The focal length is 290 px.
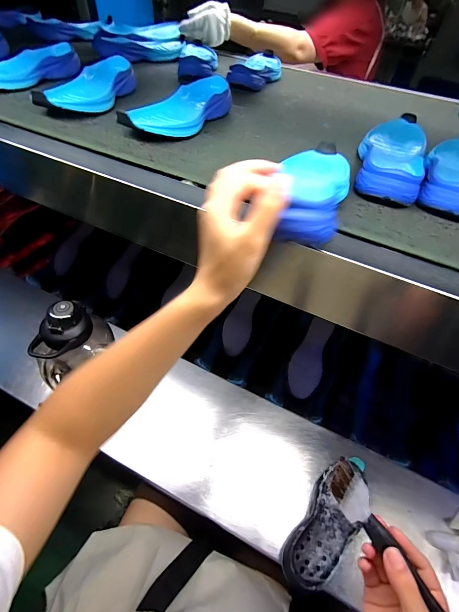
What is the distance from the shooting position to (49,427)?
0.761ft

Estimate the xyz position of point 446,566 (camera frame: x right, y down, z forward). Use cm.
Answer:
(35.9, 43.0, 47.8)

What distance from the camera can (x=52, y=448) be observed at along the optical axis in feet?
0.74

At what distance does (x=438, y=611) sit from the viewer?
24.5cm

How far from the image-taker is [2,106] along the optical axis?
517 mm

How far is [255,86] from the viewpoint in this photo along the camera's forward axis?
2.210ft

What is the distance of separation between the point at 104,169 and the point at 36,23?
0.87 meters

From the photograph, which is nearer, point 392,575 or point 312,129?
point 392,575

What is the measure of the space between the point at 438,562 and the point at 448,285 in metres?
0.51

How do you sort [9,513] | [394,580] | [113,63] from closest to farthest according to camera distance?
[9,513] < [394,580] < [113,63]

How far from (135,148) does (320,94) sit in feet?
1.71

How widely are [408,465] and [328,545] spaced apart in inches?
10.41

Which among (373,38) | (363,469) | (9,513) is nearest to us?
(9,513)

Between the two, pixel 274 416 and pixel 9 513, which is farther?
pixel 274 416

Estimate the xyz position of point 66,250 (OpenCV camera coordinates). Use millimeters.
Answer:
(-485, -165, 860)

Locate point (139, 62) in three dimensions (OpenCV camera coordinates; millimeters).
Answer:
(-240, -651, 773)

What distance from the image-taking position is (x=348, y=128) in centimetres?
55.9

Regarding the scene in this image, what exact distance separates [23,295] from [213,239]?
110.0 centimetres

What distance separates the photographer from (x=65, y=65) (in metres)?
0.62

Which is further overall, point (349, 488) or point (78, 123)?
point (78, 123)

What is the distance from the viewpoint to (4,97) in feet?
1.80

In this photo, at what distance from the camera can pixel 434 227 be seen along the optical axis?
14.04 inches

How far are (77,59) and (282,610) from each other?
1.11 m
